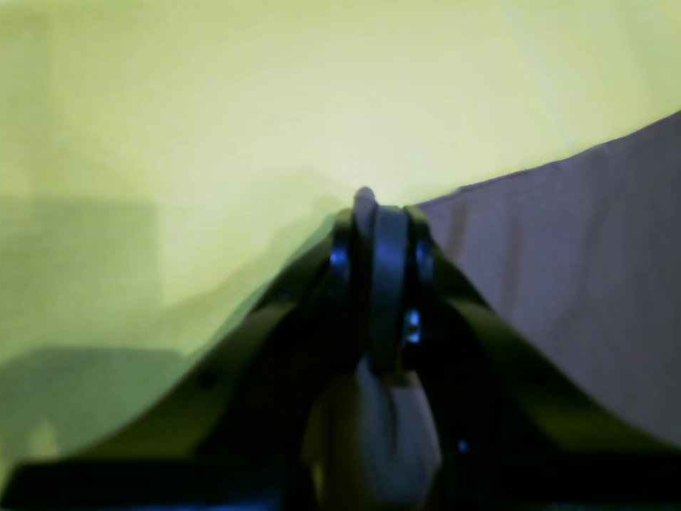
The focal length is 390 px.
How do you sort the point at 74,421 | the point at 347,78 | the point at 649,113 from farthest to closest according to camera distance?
the point at 649,113 > the point at 347,78 > the point at 74,421

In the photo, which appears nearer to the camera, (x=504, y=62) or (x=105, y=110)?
(x=105, y=110)

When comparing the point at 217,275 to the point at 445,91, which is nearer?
the point at 217,275

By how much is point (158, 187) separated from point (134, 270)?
0.91 inches

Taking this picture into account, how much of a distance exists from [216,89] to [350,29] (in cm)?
5.5

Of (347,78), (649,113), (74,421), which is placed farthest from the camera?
(649,113)

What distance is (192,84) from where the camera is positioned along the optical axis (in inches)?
4.56

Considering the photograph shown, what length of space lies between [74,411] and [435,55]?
16.2 centimetres

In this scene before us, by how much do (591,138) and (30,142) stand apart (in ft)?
0.70

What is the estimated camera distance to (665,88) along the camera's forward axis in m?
0.21

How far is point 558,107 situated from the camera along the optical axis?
0.565 ft

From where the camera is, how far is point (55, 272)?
3.82 inches

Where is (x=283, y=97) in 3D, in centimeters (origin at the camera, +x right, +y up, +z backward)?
(-1.8, 5.0, -12.4)

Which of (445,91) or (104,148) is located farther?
(445,91)

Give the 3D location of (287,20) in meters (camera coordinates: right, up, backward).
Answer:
(-0.017, 0.078, -0.131)

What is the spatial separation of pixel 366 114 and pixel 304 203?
41mm

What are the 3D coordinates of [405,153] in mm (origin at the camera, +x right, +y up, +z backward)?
(23, 36, -136)

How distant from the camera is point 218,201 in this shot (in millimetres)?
111

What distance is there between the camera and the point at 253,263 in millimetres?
111

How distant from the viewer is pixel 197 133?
113mm

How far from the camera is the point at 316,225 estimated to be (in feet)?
0.39

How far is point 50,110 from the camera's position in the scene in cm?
10.4
